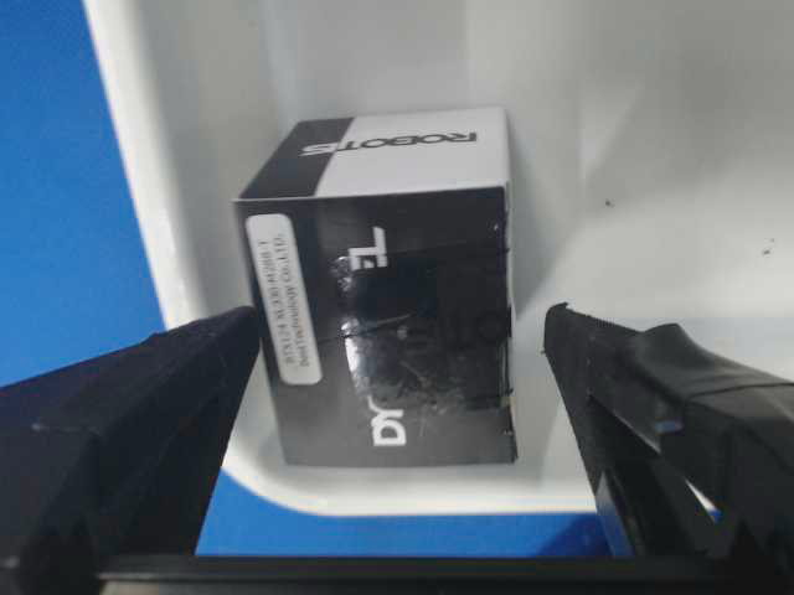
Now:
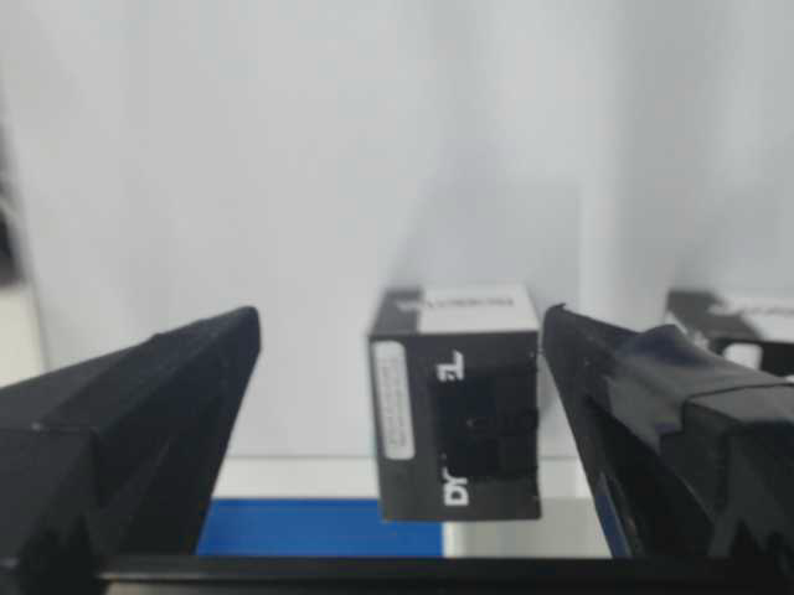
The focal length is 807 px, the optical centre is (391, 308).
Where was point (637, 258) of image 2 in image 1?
out of view
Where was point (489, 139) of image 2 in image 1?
out of view
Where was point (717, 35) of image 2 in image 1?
out of view
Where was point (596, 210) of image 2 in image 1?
out of view
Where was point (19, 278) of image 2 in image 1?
out of view
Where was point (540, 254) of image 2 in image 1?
out of view
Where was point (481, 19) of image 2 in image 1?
out of view
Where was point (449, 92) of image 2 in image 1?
out of view
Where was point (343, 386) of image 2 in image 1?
out of view
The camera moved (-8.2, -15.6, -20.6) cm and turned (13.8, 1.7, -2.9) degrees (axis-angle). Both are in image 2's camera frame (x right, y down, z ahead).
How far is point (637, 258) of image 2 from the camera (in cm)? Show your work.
In image 1: out of view, so can't triangulate
Estimated depth ~ 26.3 cm
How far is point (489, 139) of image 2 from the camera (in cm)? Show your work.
In image 1: out of view, so can't triangulate
Estimated depth ~ 25.7 cm
